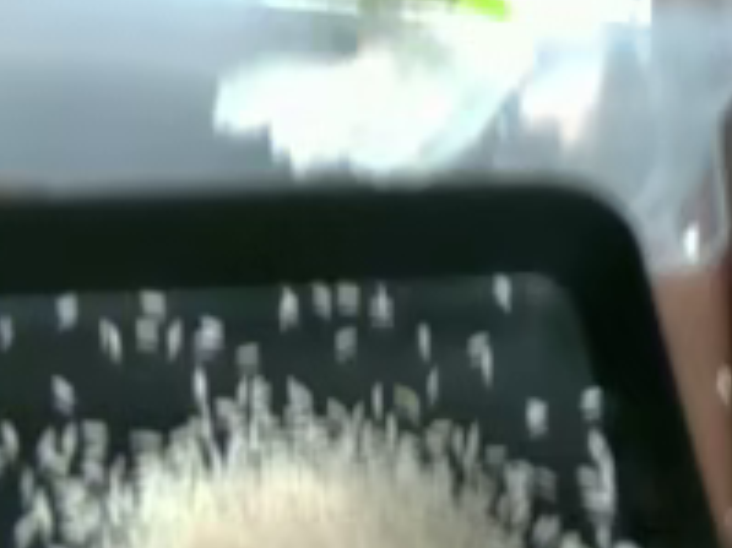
the spot at pixel 686,432 depth estimate:
12.2 inches
camera-nearest of the spot at pixel 682,104 and the spot at pixel 682,207:
the spot at pixel 682,104
distance from camera to the spot at pixel 553,90:
12.8 inches
the spot at pixel 343,90 z distance from camera:
13.4 inches
